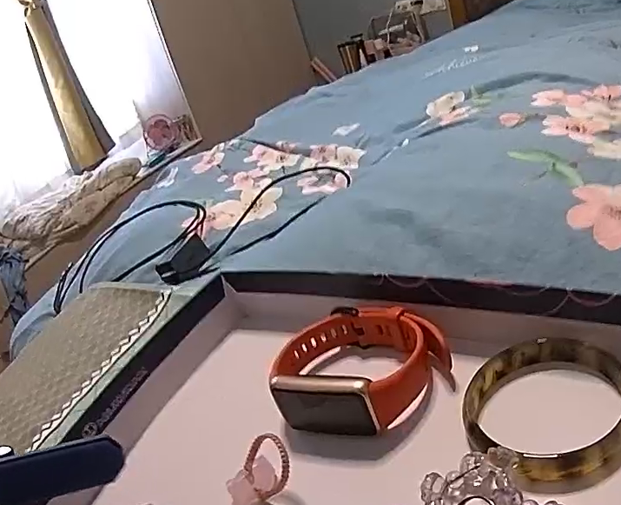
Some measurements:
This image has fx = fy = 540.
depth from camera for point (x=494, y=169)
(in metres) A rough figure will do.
Looks like 0.47 m.

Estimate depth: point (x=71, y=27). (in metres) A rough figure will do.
Roughly 2.28 m from the viewpoint.

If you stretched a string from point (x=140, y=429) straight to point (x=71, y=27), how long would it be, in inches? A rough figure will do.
Close to 103 in.

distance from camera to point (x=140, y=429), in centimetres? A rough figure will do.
Point (x=140, y=429) sits about 25 cm away.

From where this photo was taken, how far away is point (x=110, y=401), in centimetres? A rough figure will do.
That's 24 cm.

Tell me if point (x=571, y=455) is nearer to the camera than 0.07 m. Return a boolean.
False

